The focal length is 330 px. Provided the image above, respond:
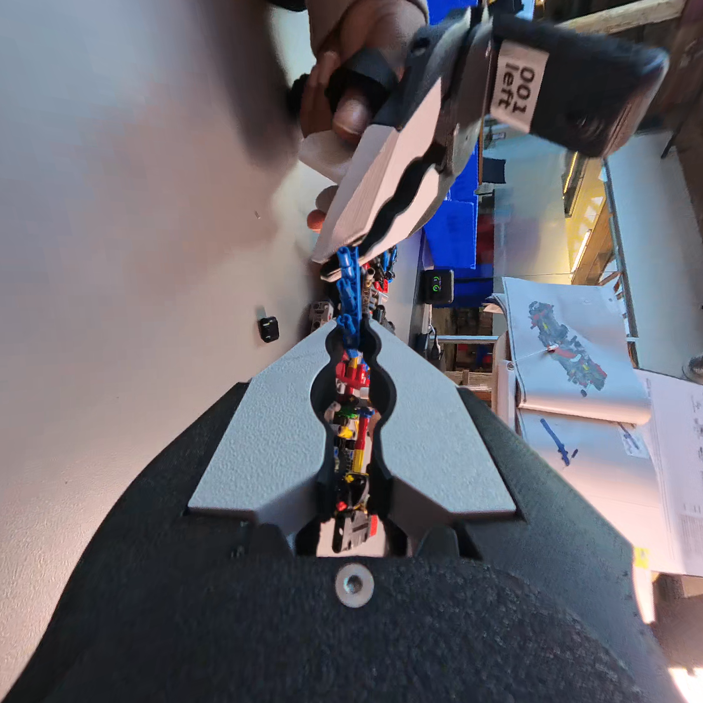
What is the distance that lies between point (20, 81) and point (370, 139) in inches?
4.50

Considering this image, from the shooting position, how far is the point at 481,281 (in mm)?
4778

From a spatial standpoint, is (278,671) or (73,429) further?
(73,429)

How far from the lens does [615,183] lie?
14.027 feet

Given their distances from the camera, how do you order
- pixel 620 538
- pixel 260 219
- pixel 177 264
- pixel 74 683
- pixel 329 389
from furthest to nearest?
pixel 620 538, pixel 260 219, pixel 177 264, pixel 329 389, pixel 74 683

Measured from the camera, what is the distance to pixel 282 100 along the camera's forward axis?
217 mm

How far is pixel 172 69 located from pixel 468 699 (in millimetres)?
211

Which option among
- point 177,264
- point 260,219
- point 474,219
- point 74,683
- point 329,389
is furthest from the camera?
point 474,219

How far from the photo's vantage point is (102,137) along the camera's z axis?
117 millimetres

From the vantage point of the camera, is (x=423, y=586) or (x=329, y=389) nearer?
(x=423, y=586)

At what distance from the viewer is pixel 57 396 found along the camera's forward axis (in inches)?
4.19

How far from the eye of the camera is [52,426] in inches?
4.15

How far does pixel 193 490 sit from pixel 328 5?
24.8 cm

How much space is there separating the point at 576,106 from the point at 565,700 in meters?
0.232

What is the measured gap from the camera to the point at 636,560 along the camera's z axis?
0.429 metres

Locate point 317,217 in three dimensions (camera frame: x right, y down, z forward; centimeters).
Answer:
(-2.1, -8.4, 20.7)

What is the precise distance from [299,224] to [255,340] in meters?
0.098

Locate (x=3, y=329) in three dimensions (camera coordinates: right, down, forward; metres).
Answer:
(-0.097, -0.006, 0.094)

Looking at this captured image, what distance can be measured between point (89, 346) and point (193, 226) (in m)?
0.070

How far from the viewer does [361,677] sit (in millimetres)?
41

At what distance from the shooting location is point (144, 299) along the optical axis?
13.3cm

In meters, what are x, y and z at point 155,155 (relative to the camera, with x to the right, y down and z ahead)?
(-0.079, -0.080, 0.136)

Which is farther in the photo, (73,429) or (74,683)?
(73,429)
